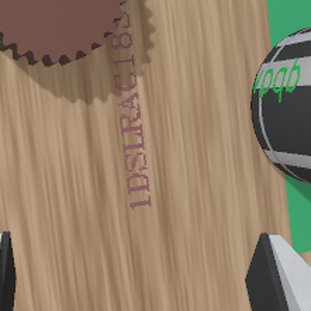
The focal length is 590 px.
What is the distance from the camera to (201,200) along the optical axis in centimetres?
19.7

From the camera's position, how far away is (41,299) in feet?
0.60

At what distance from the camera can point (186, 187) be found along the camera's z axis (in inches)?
7.68

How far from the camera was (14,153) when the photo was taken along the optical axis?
176 millimetres

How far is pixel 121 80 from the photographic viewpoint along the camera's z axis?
185mm

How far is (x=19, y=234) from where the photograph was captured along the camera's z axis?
7.04 inches

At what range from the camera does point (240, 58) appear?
197mm

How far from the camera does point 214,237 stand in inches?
7.85
